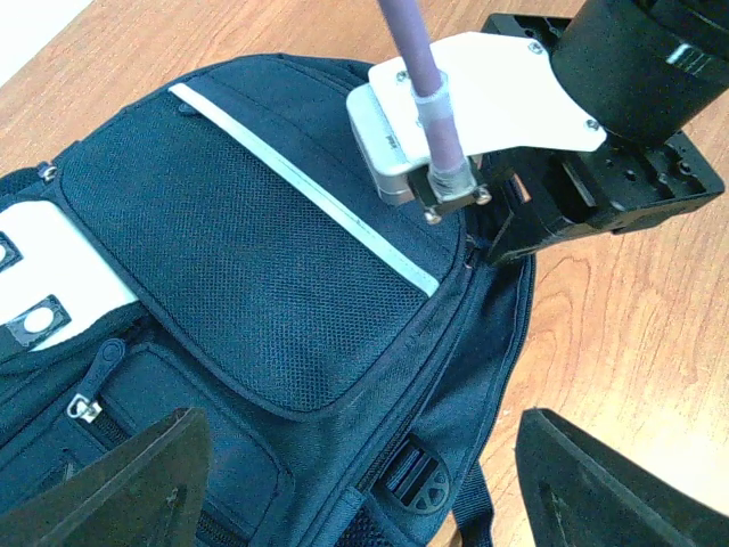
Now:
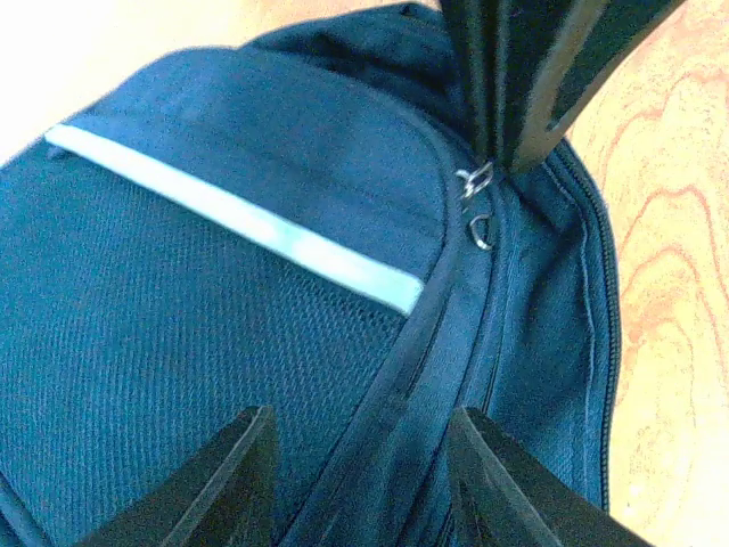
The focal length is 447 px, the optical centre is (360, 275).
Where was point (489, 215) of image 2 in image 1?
[475, 250]
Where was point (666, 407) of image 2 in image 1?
[534, 375]
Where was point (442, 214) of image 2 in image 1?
[454, 251]
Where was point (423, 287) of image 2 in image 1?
[438, 285]
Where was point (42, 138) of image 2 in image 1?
[170, 91]
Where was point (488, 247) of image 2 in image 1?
[470, 268]
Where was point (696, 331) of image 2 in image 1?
[561, 339]
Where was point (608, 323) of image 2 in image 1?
[519, 325]
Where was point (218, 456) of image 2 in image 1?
on the gripper
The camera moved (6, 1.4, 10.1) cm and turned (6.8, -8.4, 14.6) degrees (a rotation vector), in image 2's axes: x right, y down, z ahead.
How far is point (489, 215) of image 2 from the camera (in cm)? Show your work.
Same point in image 1: (475, 250)
Lens distortion: small
With the camera's turn undone = (475, 250) rotated by (-6.8, 8.4, -14.6) degrees = (543, 265)
Shift in x = 543 − 489 = 54 px
Pixels from centre = 543 − 360 = 183 px
Depth = (focal length × move right − pixels from centre × move ahead) / shift = (447 × 6 − 183 × 10.1) / 54 = (2682 − 1848.3) / 54 = 833.7 / 54 = 15.4 cm
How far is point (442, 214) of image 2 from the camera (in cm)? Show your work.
Same point in image 1: (454, 251)
Lens distortion: small
With the camera's turn undone = (454, 251) rotated by (-6.8, 8.4, -14.6) degrees = (521, 271)
Shift in x = 521 − 442 = 79 px
Pixels from centre = 521 − 360 = 161 px
Depth = (focal length × move right − pixels from centre × move ahead) / shift = (447 × 6 − 161 × 10.1) / 79 = (2682 − 1626.1) / 79 = 1055.9 / 79 = 13.4 cm
